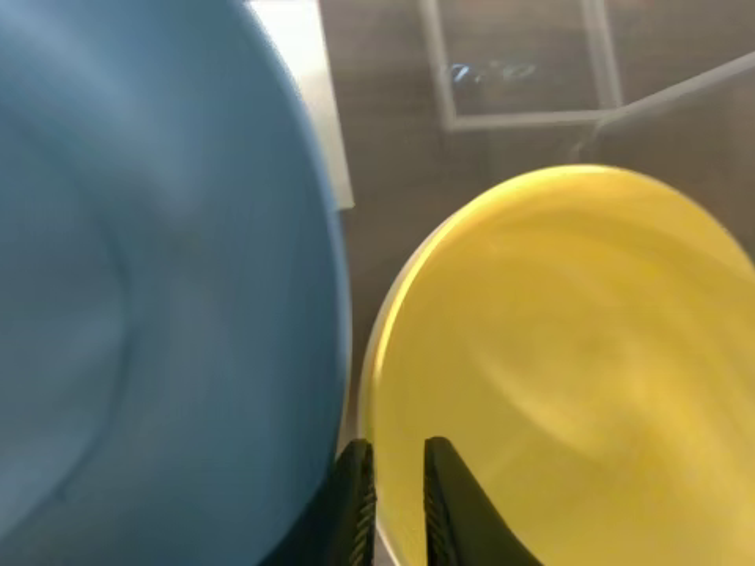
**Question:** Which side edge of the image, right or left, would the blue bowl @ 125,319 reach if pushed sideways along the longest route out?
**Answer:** Right.

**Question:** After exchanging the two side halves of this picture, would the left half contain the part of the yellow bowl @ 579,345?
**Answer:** Yes.

